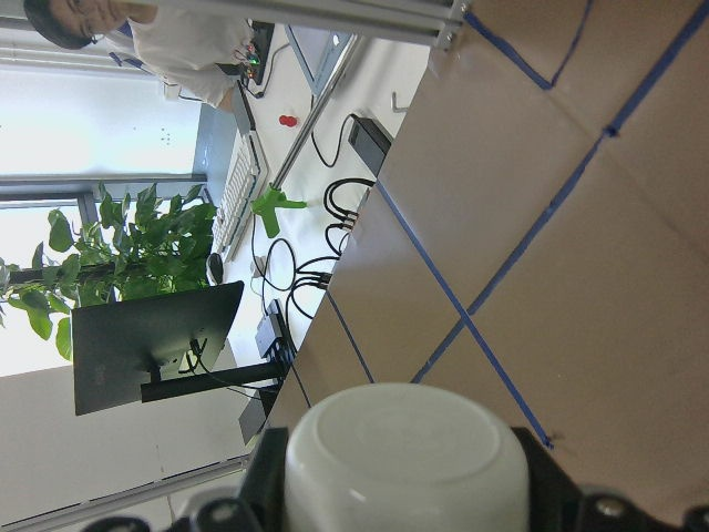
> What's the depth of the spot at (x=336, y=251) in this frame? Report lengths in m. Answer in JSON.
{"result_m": 0.881}
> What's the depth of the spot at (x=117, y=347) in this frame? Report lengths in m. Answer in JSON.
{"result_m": 1.018}
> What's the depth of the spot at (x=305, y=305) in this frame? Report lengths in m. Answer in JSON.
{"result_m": 1.058}
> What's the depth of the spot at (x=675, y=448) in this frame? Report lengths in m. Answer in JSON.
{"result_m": 0.403}
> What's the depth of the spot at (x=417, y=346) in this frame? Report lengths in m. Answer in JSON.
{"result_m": 0.677}
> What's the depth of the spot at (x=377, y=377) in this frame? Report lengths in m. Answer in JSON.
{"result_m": 0.773}
